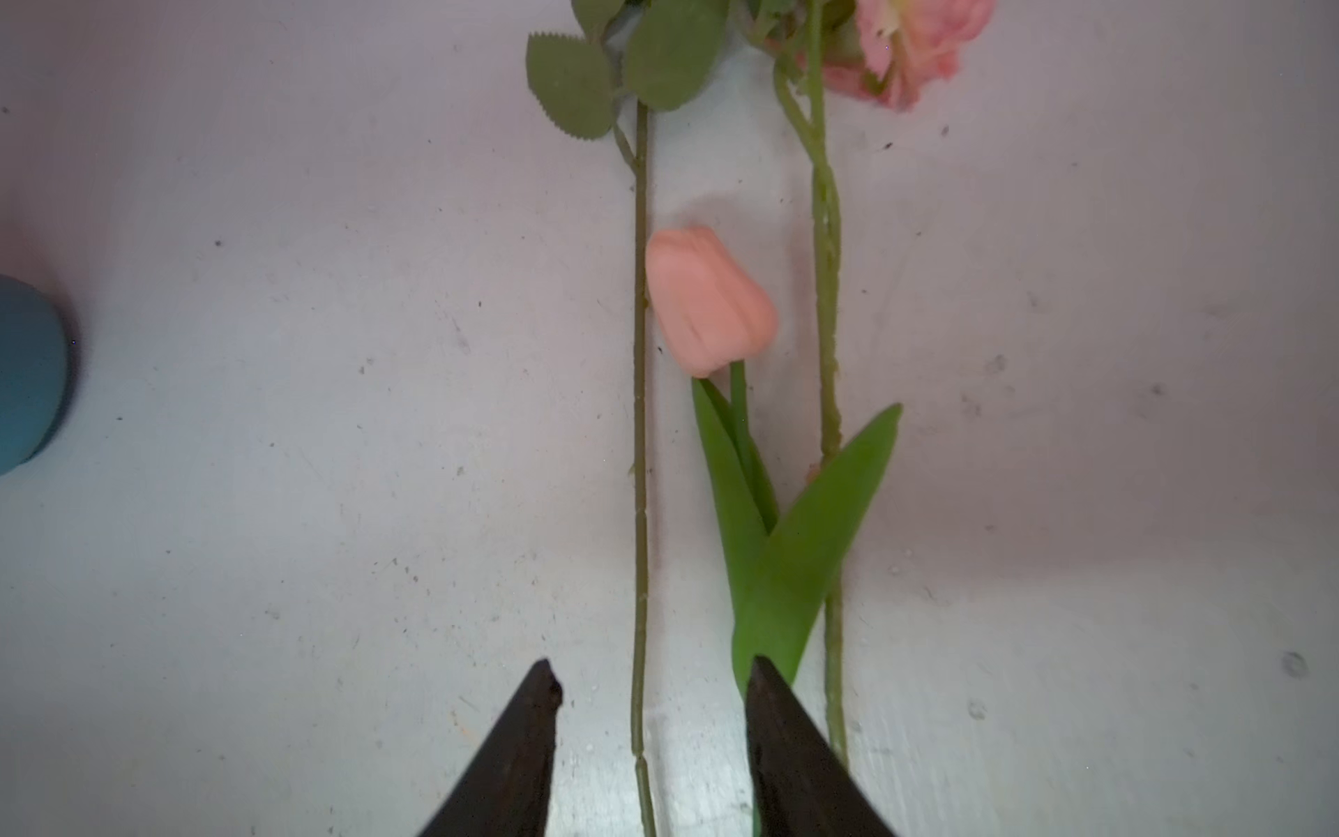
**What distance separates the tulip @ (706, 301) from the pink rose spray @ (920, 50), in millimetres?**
~98 mm

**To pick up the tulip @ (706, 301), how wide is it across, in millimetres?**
~31 mm

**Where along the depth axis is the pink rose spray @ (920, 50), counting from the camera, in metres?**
~0.144 m

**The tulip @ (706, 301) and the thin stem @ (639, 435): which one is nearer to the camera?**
The tulip

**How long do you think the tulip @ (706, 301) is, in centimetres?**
~4.3 cm

